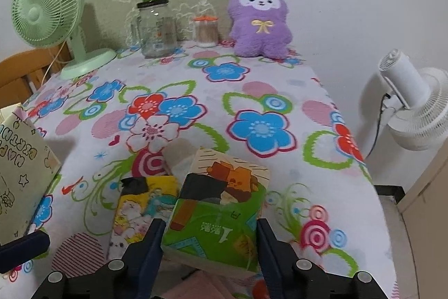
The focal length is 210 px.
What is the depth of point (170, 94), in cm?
30.6
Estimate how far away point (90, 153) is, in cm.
23.2
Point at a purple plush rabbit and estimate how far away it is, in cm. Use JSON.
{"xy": [258, 10], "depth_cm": 35.0}
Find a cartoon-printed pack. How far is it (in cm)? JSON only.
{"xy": [210, 234], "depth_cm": 10.5}
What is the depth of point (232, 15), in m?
0.393
